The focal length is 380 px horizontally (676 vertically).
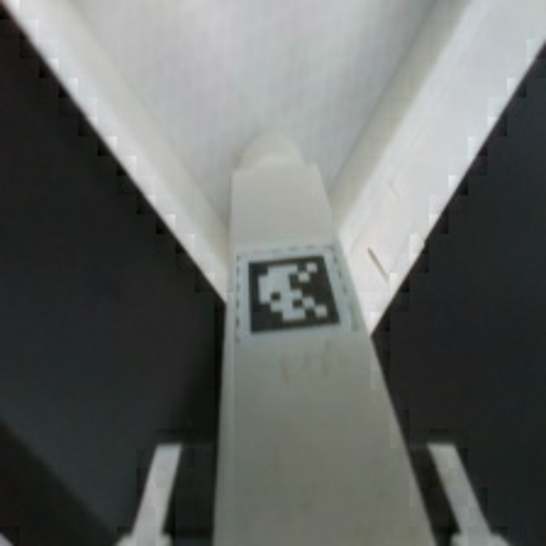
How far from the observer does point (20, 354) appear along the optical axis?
0.588ft

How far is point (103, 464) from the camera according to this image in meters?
0.194

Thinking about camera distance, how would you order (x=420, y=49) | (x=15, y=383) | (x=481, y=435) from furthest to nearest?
(x=481, y=435), (x=15, y=383), (x=420, y=49)

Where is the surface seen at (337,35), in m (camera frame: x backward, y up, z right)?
(-0.159, 0.054, 0.025)

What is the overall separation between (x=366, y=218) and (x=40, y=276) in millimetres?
143

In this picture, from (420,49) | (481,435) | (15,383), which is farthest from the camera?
(481,435)

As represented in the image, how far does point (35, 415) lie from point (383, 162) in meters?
0.173

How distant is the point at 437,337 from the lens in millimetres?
193

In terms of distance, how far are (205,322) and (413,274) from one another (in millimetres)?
100

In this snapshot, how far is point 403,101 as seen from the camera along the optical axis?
14.5 centimetres

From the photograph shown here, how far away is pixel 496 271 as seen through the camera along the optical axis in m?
0.188

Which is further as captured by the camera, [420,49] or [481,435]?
[481,435]

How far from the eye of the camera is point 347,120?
0.545 ft

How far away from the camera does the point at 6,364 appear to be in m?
0.180

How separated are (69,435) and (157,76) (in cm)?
10.9

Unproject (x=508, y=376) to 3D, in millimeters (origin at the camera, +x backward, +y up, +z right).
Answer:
(-201, -32, 120)

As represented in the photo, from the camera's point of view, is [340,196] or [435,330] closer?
[340,196]

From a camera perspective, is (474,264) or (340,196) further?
(474,264)

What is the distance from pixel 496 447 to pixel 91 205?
215 millimetres

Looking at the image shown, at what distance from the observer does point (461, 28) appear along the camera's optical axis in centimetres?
13.6

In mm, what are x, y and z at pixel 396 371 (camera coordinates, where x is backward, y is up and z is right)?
(-195, -29, 60)

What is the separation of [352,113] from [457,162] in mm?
43

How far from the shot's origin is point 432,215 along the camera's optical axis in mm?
150
